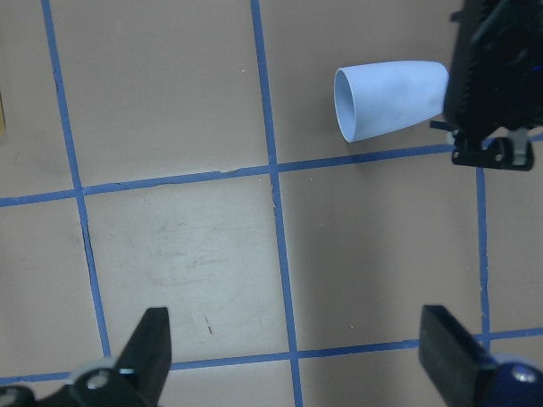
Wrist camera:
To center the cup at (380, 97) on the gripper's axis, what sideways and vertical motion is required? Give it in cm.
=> Shift 9.6 cm to the right and 9.7 cm up.
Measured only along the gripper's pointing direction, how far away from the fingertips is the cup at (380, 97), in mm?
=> I'd say 279 mm.
